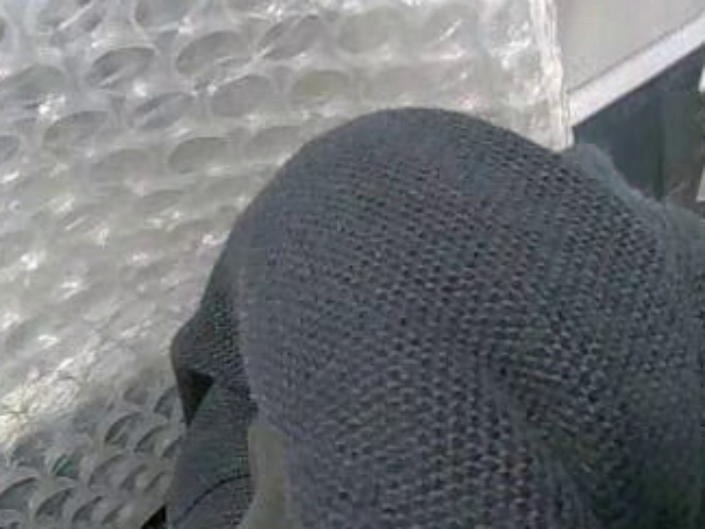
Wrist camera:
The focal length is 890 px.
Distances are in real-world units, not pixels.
line length the spot at pixel x=320, y=103 to the spot at pixel x=233, y=114: 0.5 in
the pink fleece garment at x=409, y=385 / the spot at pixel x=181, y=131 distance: pink fleece garment not found
depth of the spot at pixel x=260, y=257: 2.7 in
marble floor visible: no
